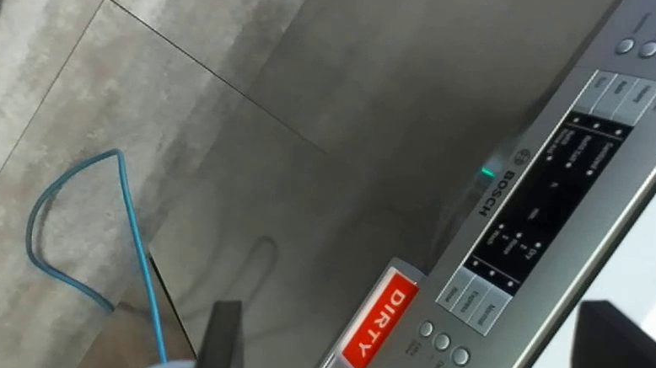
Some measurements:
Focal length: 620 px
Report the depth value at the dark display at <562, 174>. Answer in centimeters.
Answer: 38.0 cm
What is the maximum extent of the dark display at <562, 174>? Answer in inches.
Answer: 4.7 in
